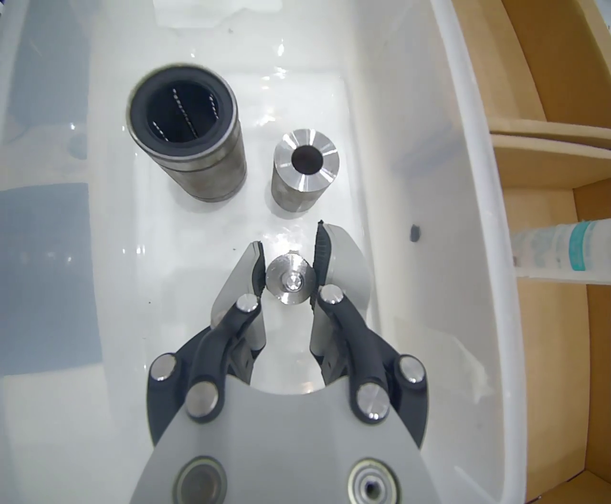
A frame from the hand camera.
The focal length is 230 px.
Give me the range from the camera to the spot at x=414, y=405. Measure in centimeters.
6.0 cm or so.

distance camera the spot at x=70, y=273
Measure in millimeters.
Looks like 155 mm.

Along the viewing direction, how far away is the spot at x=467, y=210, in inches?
Somewhere near 3.8 in.

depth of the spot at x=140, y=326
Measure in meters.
Around 0.158 m.

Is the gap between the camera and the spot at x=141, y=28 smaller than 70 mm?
no

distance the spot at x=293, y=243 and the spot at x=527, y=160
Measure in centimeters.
That's roughly 17.2 cm.

